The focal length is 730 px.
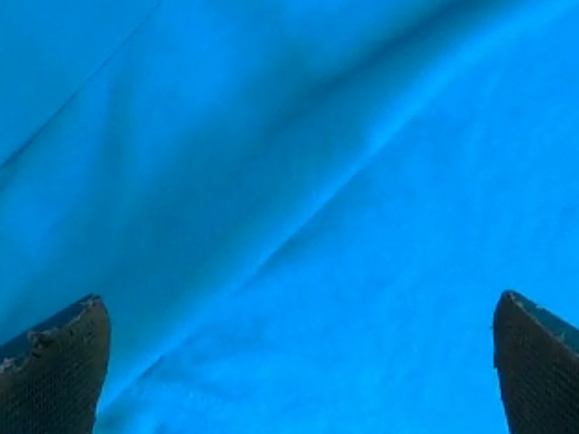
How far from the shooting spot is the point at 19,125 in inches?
7.50

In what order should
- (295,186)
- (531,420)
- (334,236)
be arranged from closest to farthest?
1. (531,420)
2. (295,186)
3. (334,236)

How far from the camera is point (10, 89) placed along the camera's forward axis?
0.188m

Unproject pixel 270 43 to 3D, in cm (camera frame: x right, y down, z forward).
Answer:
(-0.5, -4.6, 19.4)

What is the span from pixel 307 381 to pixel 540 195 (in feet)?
0.302

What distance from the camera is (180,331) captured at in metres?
0.197

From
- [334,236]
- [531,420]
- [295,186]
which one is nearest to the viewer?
[531,420]

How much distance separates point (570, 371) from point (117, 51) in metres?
0.137

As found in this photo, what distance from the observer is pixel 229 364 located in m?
0.217

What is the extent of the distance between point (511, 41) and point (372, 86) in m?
0.046

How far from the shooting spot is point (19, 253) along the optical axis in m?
0.195

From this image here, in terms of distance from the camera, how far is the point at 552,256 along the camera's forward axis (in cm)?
22.7

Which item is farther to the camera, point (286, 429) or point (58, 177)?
point (286, 429)

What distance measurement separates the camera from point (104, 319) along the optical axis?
146 mm

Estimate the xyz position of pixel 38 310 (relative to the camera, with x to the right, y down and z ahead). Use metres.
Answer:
(-0.068, 0.025, 0.198)

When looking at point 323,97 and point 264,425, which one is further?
point 264,425

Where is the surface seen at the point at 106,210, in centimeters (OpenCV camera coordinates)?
(-4.9, -0.2, 19.6)

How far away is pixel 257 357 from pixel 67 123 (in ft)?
0.284

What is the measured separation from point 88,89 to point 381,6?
3.19 inches

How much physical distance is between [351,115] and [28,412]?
0.116 meters

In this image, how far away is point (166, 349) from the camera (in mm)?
198

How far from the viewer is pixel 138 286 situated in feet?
0.639

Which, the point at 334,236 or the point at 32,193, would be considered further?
the point at 334,236
